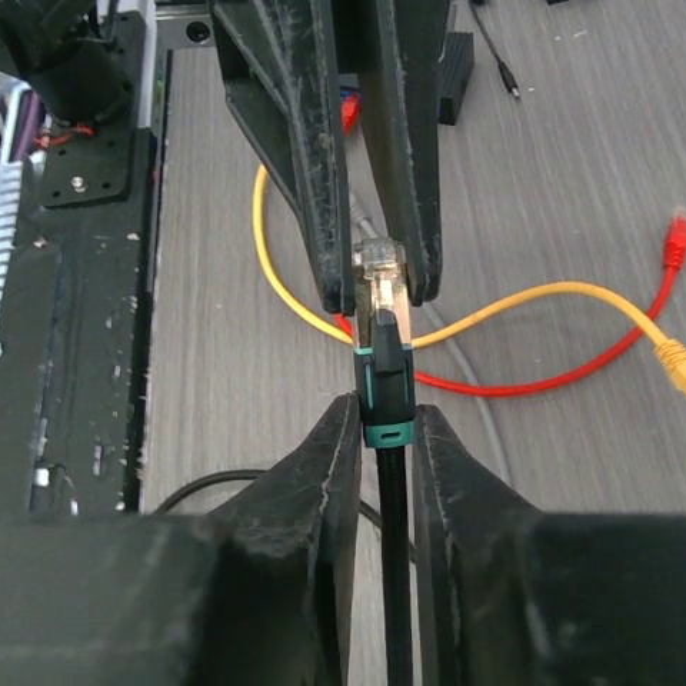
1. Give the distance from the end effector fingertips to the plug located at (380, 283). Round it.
4 centimeters
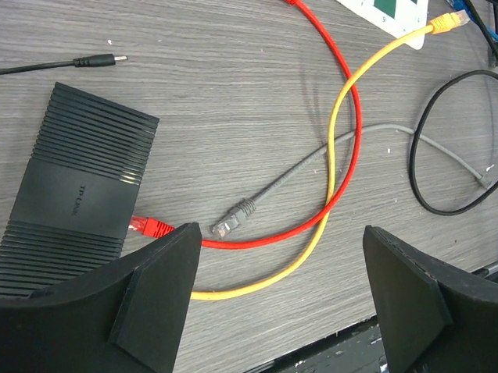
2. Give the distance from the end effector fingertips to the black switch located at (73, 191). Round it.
15 centimeters
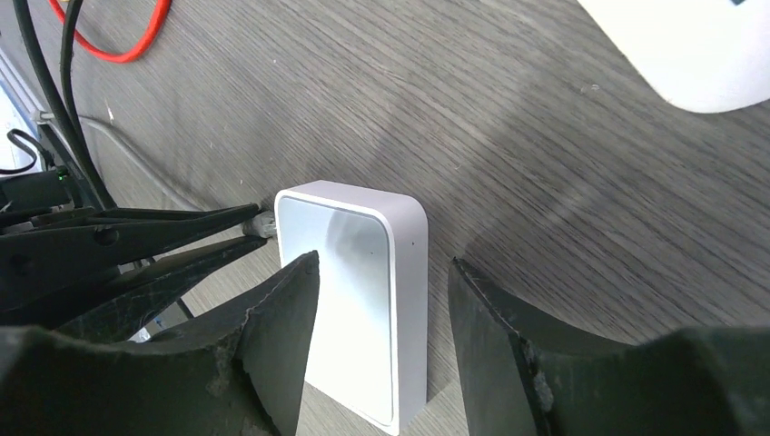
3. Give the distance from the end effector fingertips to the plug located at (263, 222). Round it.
10 centimeters
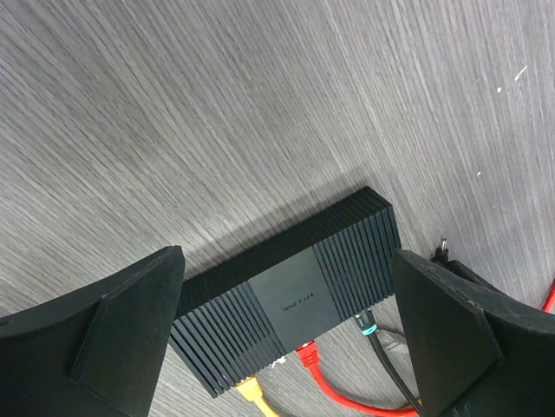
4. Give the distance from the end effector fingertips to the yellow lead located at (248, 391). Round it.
14 centimeters
